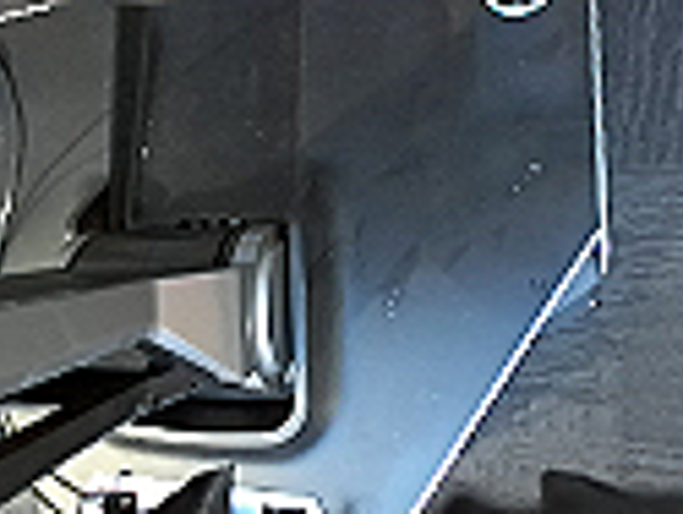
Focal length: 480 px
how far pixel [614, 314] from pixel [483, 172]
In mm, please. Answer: ~392 mm
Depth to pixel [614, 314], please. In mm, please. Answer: ~652 mm
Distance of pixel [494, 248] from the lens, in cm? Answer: ~38 cm
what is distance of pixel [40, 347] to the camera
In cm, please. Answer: ~17 cm
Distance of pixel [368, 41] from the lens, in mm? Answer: ~407 mm
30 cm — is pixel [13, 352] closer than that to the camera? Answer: yes
